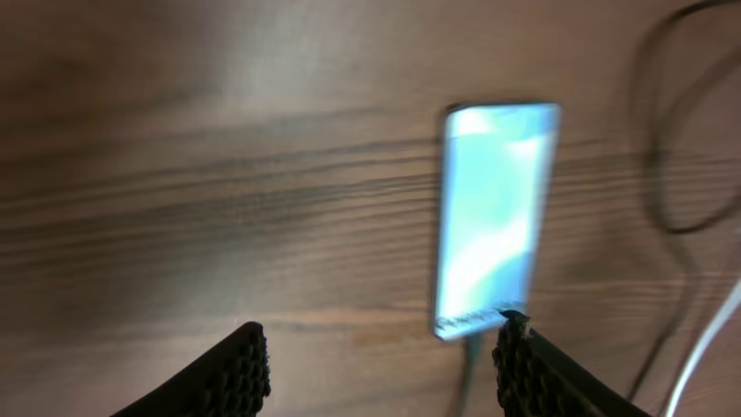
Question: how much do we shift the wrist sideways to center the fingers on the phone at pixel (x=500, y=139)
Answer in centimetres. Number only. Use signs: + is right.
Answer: 7.6

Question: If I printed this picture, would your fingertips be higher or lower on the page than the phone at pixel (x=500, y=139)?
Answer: lower

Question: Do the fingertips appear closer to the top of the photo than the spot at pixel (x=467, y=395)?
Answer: yes

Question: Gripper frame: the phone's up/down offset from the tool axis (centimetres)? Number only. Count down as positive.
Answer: -1.2

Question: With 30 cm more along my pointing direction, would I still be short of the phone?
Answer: no

